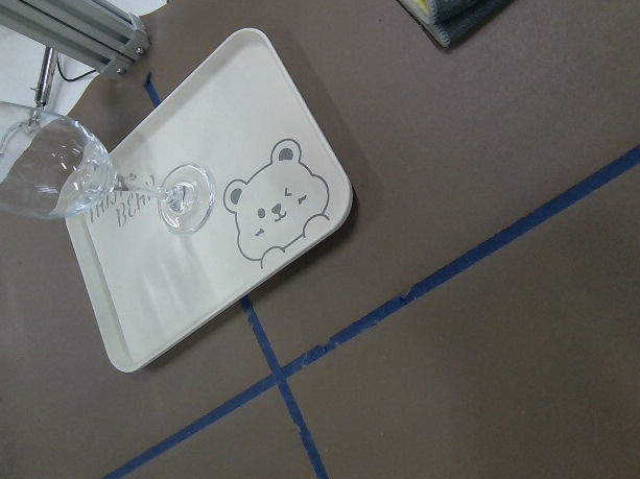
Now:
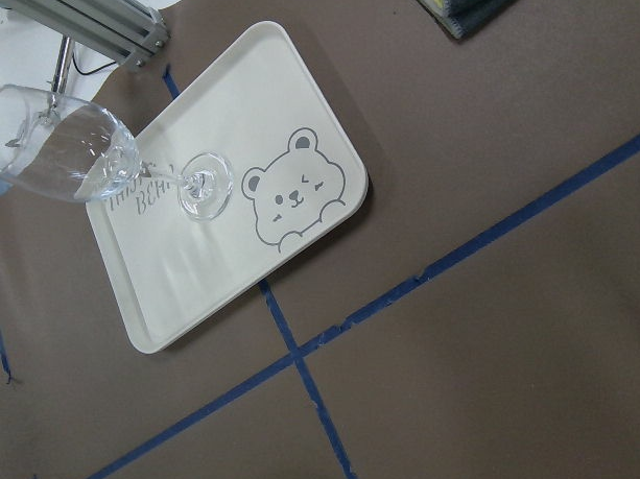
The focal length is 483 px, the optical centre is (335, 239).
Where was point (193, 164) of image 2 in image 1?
[174, 175]
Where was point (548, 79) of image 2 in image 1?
[539, 90]
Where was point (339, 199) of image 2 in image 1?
[323, 214]
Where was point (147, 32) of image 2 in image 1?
[127, 39]
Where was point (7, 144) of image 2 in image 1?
out of view
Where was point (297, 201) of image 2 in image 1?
[279, 215]
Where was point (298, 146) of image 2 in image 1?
[281, 158]
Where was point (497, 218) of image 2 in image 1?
[486, 235]
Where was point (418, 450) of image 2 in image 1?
[404, 478]
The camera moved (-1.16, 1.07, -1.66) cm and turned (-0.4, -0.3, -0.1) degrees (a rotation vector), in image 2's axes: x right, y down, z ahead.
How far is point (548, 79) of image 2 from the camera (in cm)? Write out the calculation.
Same point in image 1: (539, 90)
Lens distortion: small
With the camera's turn undone = (539, 90) rotated by (0.4, 0.3, 0.1) degrees = (543, 86)
Parallax in y = 86 - 79 = 7 px, too small to triangulate
Depth by eye ~ 35.2 cm
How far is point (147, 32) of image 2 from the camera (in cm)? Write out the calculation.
Same point in image 1: (127, 39)
Lens distortion: small
With the camera's turn undone = (127, 39) rotated by (0.4, 0.3, 0.1) degrees = (130, 35)
Parallax in x = 130 - 147 = -17 px
Pixels from centre = 130 - 335 = -205 px
Depth = (focal length * move right - pixels from centre * move ahead) / parallax = (483 * (-1.16) - (-205) * (-1.66)) / (-17) = (-560.28 - 340.3) / (-17) = -900.58 / (-17) = 53.0 cm
